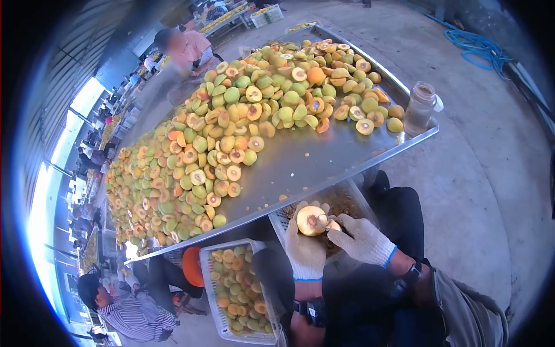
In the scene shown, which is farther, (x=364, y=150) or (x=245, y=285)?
(x=245, y=285)

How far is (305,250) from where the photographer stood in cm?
35.9

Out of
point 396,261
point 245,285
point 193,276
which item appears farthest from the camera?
point 193,276

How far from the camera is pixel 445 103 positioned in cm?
93.4

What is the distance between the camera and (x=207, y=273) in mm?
766

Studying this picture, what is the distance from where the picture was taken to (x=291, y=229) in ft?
1.207

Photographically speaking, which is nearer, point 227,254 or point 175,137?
point 175,137

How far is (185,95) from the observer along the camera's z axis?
4.490 ft

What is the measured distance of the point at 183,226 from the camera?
2.139 feet

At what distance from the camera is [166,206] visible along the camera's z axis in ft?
2.037

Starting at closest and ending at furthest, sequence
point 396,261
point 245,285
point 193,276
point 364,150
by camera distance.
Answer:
point 396,261 < point 364,150 < point 245,285 < point 193,276

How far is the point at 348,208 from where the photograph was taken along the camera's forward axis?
80.9 cm

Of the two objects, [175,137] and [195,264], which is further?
[195,264]

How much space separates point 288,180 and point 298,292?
0.375 metres

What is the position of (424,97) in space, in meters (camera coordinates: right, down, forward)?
(0.369, -0.229, 0.363)

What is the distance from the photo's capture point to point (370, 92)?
580mm

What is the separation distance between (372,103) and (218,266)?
3.440 ft

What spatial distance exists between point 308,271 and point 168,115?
153.6cm

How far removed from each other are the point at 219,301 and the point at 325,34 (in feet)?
5.586

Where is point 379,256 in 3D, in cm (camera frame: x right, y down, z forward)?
(16.3, 14.9, 28.9)

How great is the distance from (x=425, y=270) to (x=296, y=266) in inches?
11.22

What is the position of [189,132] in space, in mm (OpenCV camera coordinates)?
(-422, -187, 613)

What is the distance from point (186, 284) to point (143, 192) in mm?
785
